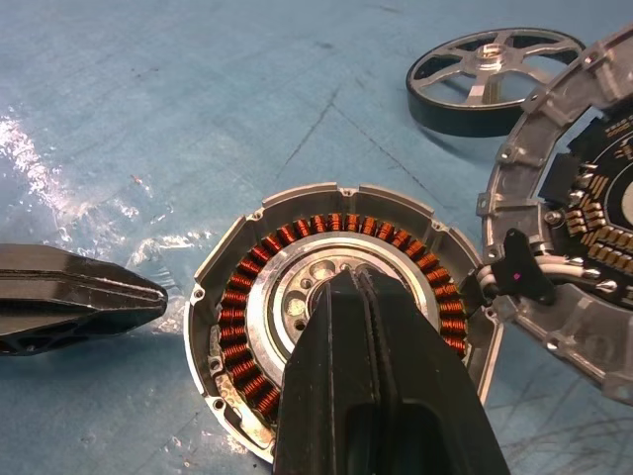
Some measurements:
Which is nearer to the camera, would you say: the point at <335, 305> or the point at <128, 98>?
the point at <335, 305>
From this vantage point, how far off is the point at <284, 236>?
approximately 14 centimeters
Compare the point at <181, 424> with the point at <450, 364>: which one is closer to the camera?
the point at <450, 364>
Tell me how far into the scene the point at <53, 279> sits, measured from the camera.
approximately 12 centimeters
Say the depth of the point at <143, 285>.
approximately 13 centimeters
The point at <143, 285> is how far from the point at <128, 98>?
approximately 15 centimeters
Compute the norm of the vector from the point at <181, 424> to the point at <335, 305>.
approximately 9 centimeters
